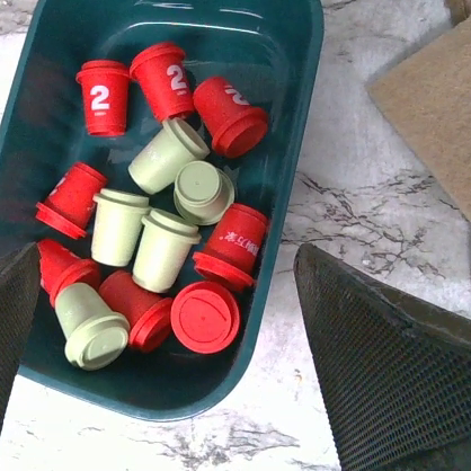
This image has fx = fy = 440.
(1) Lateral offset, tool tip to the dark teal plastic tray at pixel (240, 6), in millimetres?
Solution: 47 millimetres to the right.
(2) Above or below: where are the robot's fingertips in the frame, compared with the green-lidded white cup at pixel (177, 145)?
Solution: Below.
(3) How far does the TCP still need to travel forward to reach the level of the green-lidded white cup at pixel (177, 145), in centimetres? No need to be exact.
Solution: 11 centimetres.
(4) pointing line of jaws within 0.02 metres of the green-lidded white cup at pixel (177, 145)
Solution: No.
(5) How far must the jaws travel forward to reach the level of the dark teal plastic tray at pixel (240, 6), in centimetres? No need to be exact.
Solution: 19 centimetres.
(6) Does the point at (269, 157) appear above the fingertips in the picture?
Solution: Yes.
